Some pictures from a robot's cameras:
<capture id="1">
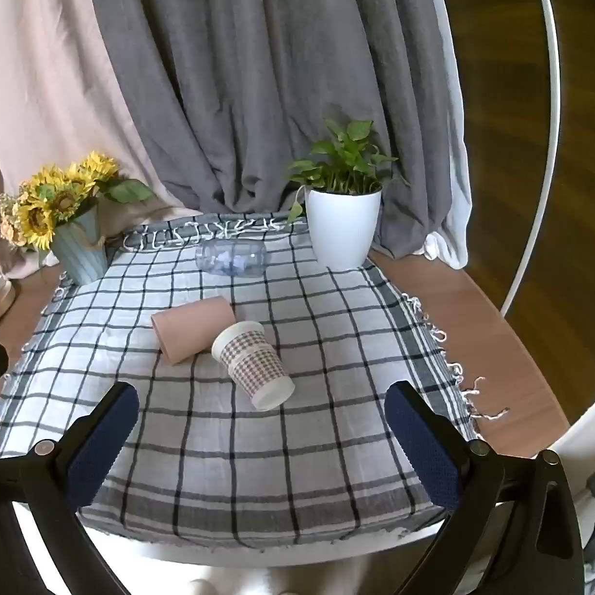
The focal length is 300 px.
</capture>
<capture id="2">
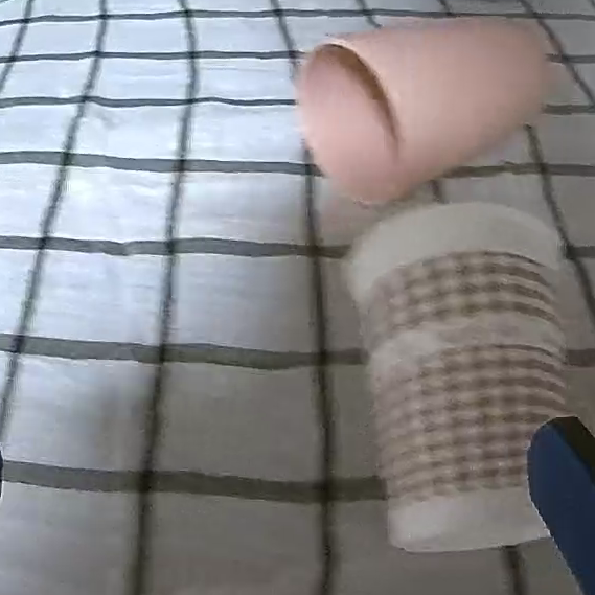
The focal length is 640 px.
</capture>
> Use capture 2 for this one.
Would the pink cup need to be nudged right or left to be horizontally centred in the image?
Left.
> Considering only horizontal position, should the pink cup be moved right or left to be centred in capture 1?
Right.
